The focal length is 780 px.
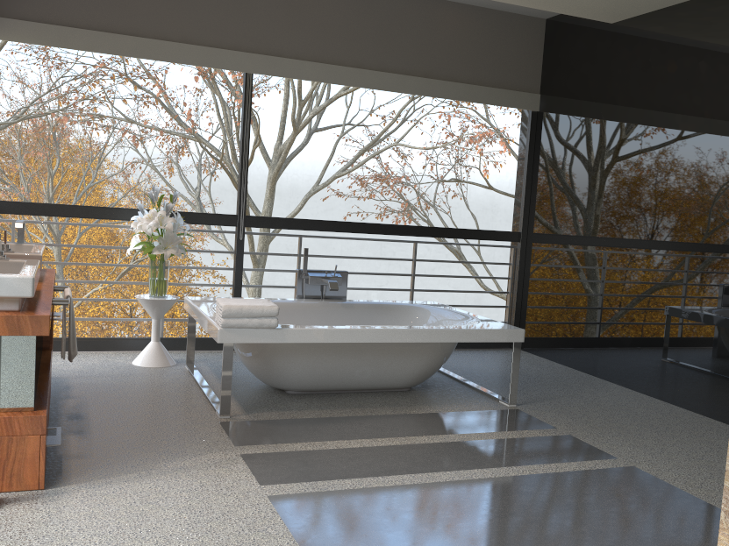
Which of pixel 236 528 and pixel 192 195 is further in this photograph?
pixel 192 195

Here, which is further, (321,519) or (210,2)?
(210,2)

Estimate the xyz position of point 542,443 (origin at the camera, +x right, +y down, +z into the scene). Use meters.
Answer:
(0.97, 0.93, 4.20)

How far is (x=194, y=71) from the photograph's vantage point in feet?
25.3

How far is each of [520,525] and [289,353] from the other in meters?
2.01

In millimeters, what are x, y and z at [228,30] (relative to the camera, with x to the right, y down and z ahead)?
(-1032, -1847, 5955)

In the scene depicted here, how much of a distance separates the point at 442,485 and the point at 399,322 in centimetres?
241

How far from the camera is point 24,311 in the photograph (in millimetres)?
3144

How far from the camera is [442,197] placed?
860 centimetres

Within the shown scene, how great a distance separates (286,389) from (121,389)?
1.00 metres

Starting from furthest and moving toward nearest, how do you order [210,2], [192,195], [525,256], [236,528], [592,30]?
1. [192,195]
2. [525,256]
3. [592,30]
4. [210,2]
5. [236,528]

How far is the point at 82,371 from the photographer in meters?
5.23

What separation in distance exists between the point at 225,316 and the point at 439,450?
53.5 inches

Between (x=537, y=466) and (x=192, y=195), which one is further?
(x=192, y=195)

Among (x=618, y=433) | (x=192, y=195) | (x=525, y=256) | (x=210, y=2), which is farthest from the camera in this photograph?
(x=192, y=195)

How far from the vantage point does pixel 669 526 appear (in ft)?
10.3

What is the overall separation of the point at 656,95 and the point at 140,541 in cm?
460

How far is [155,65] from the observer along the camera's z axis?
25.1 ft

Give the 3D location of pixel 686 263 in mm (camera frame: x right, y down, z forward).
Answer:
(2194, -66, 5230)

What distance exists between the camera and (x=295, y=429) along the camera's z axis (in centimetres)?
419

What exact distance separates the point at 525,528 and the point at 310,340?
5.92ft

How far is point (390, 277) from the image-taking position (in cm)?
830

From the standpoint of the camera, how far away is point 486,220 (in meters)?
8.92
